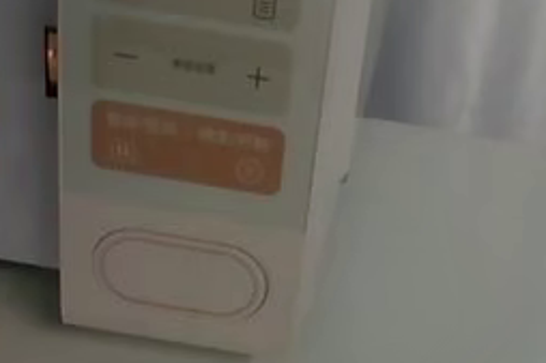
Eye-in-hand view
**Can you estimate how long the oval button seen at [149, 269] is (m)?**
0.056 m

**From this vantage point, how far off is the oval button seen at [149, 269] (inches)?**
10.8 in

